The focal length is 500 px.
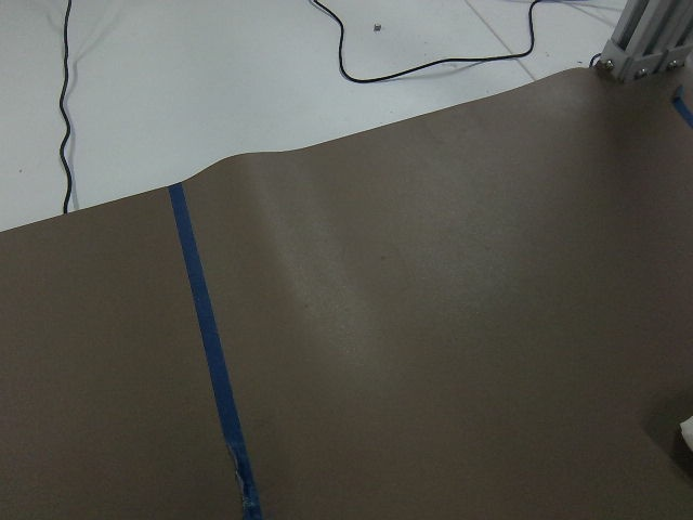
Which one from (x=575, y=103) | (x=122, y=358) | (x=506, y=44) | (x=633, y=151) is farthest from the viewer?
(x=506, y=44)

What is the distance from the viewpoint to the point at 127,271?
33.7cm

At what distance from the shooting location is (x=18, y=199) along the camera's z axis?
1.676 feet

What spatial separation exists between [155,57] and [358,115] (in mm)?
276

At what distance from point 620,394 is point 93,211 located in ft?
1.196

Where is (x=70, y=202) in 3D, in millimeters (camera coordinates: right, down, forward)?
(-279, -62, 509)

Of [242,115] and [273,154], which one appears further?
[242,115]

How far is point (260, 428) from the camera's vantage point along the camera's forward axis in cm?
28.0

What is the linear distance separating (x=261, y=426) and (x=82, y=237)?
7.44 inches

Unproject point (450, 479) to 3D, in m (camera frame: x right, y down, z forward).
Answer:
(0.054, 0.113, 0.263)

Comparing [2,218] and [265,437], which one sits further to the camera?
[2,218]

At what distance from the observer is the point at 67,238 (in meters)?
0.352

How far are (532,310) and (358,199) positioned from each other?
0.459 ft

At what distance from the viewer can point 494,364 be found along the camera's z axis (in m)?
0.296

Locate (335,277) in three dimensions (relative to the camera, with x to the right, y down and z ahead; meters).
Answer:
(-0.008, 0.010, 0.330)

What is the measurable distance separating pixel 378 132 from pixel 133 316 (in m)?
0.226

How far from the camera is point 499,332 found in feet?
1.007

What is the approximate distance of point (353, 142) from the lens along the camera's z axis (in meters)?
0.395

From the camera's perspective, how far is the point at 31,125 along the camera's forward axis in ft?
1.867

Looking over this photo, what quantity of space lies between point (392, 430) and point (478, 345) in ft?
0.240

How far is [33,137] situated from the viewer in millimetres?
559

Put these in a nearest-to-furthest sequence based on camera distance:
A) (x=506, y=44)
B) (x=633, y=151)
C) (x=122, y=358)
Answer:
(x=122, y=358), (x=633, y=151), (x=506, y=44)

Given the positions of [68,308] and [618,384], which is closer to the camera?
[618,384]
